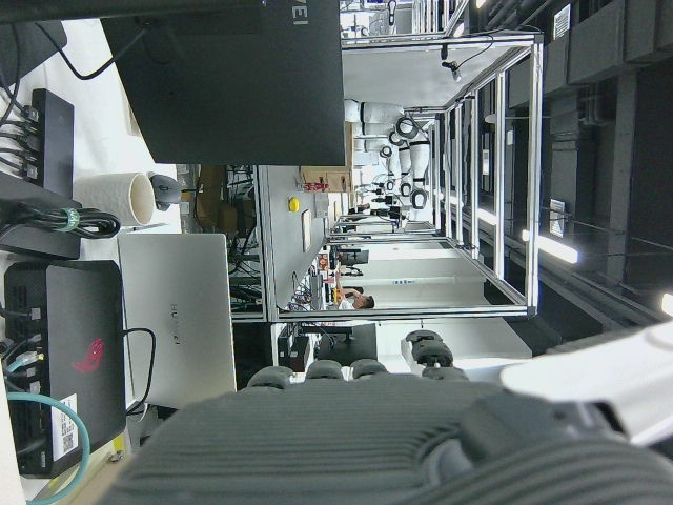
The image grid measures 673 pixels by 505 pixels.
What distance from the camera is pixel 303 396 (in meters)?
0.11

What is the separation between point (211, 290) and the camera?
0.83 meters

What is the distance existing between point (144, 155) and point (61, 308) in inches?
13.95

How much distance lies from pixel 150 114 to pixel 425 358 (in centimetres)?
71.7

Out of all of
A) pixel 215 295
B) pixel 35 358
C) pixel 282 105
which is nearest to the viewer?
pixel 35 358

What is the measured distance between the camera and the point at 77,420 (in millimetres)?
572

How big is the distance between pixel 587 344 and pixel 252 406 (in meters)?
0.08

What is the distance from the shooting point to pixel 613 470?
66 millimetres

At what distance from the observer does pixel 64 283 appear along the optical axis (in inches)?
25.43

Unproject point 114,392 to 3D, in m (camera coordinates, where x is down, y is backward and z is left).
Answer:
(0.210, -0.748, 0.344)

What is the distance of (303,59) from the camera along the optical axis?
0.67 m

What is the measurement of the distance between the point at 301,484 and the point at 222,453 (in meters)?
0.02

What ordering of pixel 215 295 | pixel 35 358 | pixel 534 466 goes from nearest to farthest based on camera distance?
pixel 534 466, pixel 35 358, pixel 215 295

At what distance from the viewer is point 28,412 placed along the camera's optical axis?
0.59m

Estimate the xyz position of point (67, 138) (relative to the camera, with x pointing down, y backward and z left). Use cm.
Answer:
(-16.7, -69.0, 38.3)

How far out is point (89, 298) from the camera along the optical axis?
0.69m

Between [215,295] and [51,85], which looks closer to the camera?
[51,85]

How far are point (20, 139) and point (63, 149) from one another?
0.06m

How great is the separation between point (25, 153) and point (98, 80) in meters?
0.18

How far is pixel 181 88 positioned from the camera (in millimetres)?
720

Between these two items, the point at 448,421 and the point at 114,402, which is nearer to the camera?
the point at 448,421

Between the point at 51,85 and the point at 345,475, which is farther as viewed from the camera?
the point at 51,85

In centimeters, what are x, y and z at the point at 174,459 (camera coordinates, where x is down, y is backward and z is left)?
(3.8, -9.0, 3.0)
